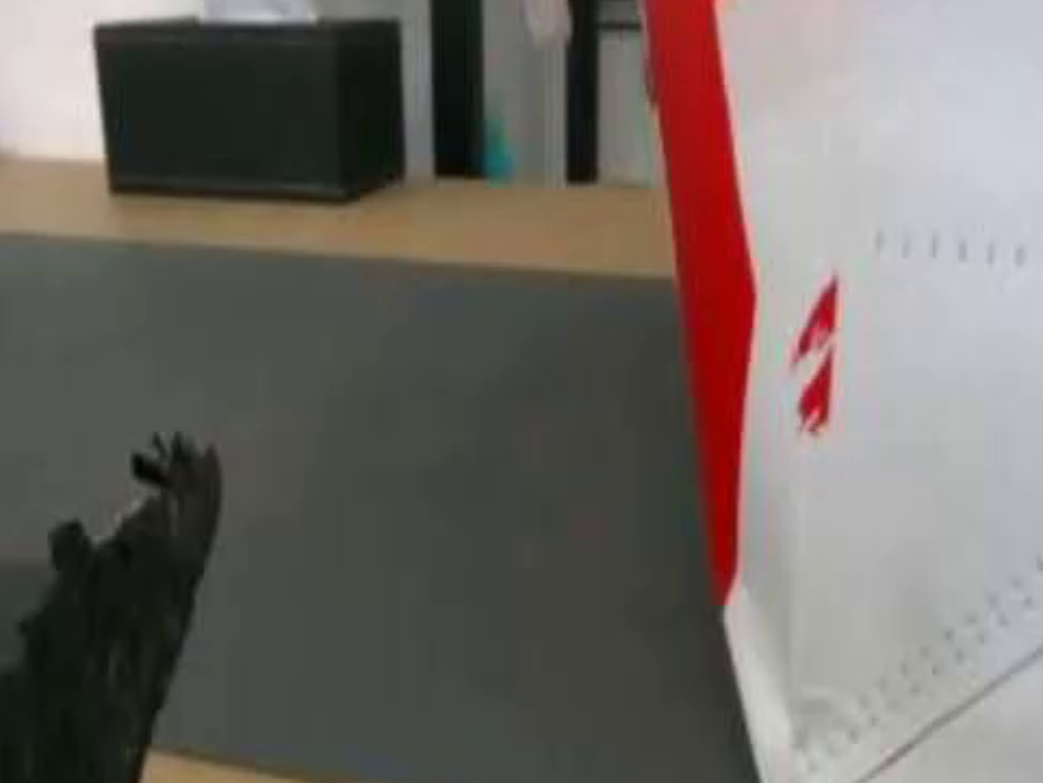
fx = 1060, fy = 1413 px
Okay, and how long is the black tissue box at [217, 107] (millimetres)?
roughly 229 mm
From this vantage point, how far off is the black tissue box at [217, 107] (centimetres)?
roughly 79.0 cm
